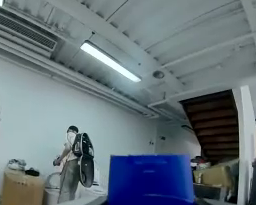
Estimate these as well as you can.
Could you check which is nearer to the camera, the spot at pixel x=95, y=65 or the spot at pixel x=139, y=116? Reply in plain English.
The spot at pixel x=95, y=65 sits closer.
Need the closer of the spot at pixel x=238, y=66 and the spot at pixel x=44, y=87 to the camera. Reply in plain English.
That would be the spot at pixel x=238, y=66.
How far does the camera sit from the spot at pixel x=47, y=123? Reply in plain English.
About 283 cm from the camera.
Depth to the spot at pixel x=57, y=88, please. Reply in plain English.
Estimated at 308 cm.
Find the distance between the spot at pixel x=111, y=93 and the camera. Reply in plain English.
Somewhere near 334 cm.
